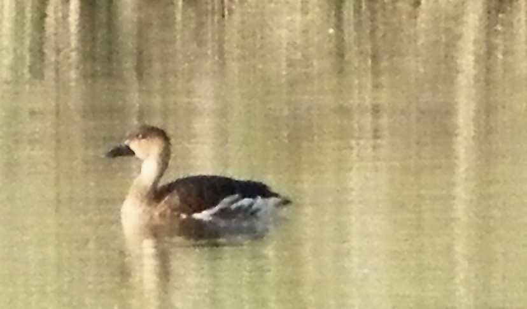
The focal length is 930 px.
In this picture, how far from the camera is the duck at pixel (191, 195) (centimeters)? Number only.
184

